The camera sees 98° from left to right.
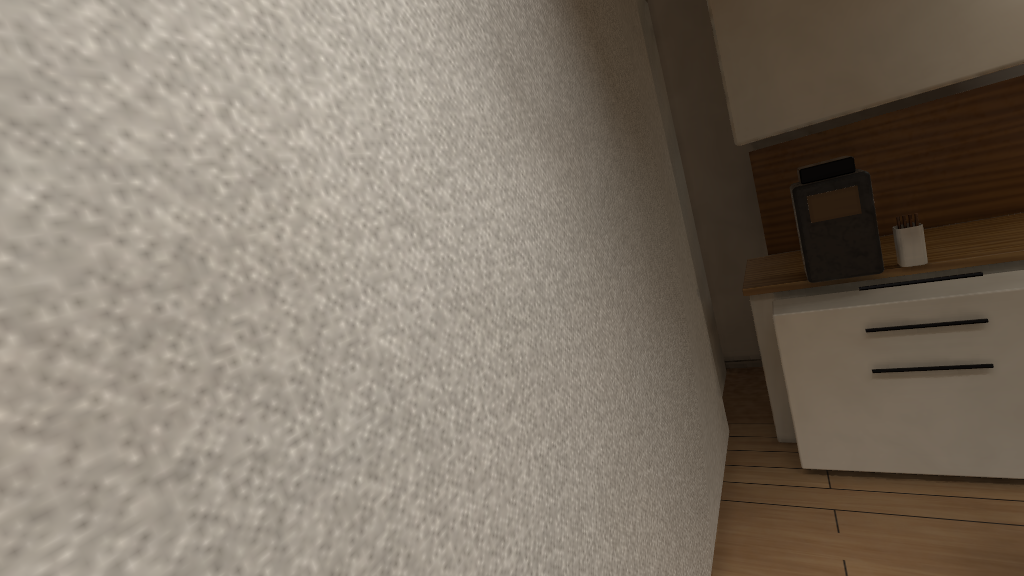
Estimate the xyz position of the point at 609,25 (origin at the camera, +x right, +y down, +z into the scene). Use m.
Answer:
(0.324, -0.873, 1.497)

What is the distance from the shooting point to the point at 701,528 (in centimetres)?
149.2

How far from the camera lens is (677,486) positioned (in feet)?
4.37

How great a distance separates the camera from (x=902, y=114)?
2356 mm

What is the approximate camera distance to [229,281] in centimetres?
35.9

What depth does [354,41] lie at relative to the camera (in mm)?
513

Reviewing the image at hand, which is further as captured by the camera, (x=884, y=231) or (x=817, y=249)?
(x=884, y=231)

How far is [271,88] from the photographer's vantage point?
41.6cm

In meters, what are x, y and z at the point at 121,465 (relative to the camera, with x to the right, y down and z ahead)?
(-0.248, 0.113, 0.286)

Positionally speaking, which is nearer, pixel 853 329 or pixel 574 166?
pixel 574 166

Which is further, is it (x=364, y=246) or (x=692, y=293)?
(x=692, y=293)

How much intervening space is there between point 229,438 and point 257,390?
0.04 meters

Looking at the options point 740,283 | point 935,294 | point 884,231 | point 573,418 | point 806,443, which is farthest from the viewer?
point 740,283

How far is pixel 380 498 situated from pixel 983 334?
7.480ft

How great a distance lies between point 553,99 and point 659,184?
36.35 inches

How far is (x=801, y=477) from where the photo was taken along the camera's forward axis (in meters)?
2.16

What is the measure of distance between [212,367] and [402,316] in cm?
20.1

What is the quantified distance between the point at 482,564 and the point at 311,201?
0.47 m

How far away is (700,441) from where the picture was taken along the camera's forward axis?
167.8 cm

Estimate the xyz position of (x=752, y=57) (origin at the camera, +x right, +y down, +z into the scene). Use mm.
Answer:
(1246, -1194, 2333)

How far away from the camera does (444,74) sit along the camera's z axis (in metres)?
0.65

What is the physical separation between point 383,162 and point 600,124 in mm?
879

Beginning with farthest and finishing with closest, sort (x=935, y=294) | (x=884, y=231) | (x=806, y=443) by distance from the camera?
(x=884, y=231) > (x=806, y=443) > (x=935, y=294)
